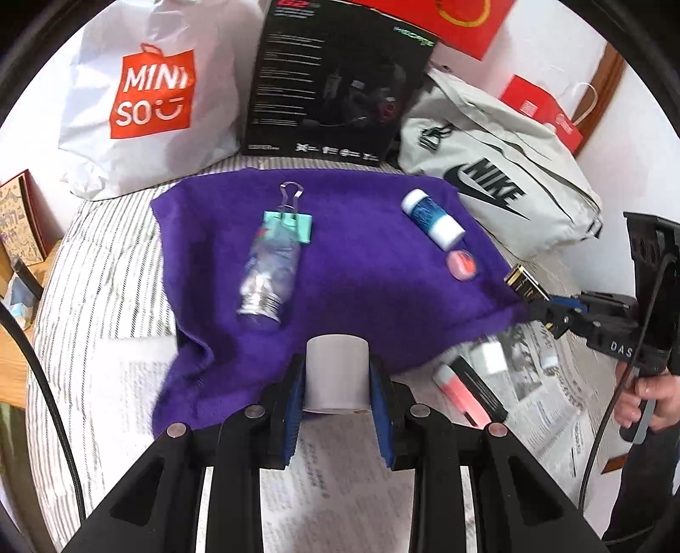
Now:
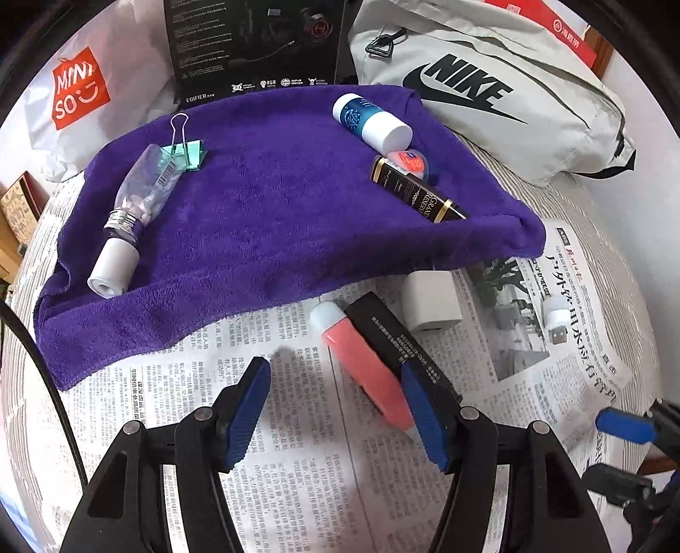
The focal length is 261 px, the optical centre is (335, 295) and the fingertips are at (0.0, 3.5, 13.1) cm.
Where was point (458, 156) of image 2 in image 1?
[489, 253]
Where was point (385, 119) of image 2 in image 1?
[450, 223]
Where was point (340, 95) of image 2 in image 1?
[410, 189]
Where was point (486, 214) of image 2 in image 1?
[511, 302]
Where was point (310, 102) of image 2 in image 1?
[380, 187]
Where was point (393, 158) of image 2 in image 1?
[454, 257]
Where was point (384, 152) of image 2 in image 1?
[446, 250]
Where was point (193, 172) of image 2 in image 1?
[305, 246]
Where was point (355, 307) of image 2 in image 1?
[456, 367]
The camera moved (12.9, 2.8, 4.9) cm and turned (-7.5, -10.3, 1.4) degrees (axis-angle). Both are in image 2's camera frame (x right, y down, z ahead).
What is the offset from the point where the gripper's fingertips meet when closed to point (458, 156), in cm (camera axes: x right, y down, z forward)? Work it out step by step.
Match in image 1: (489, 253)
Lens distortion: too large to triangulate
Depth by eye ≈ 17.8 cm
Right of the camera ≈ 10.2 cm
Down from the camera ≈ -11.6 cm
From the fingertips = (right, down, depth) − fingertips = (10.2, -11.6, 17.8) − (0.0, 3.5, 13.1) = (10.2, -15.1, 4.7) cm
Would the fingertips close on that exact spot? no
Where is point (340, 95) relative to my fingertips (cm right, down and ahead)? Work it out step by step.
Match in image 1: (410, 189)
Lens distortion: noticeable, but triangulation still works here
With the camera's turn undone = (410, 189) rotated by (7.5, 10.3, -1.4) degrees = (468, 134)
Disparity in x = 468 − 340 = 128 px
Pixels from centre = 468 − 335 = 133 px
Depth = (focal length × move right − pixels from centre × move ahead) ÷ disparity = (261 × 12.9 − 133 × 4.9) ÷ 128 = (3366.9 − 651.7) ÷ 128 = 2715.2 ÷ 128 = 21.2 cm
Right of the camera ≈ 0.5 cm
Down from the camera ≈ -20.7 cm
From the fingertips = (right, down, depth) − fingertips = (0.5, -20.7, 21.2) − (0.0, 3.5, 13.1) = (0.5, -24.2, 8.1) cm
Would the fingertips close on that exact spot? no
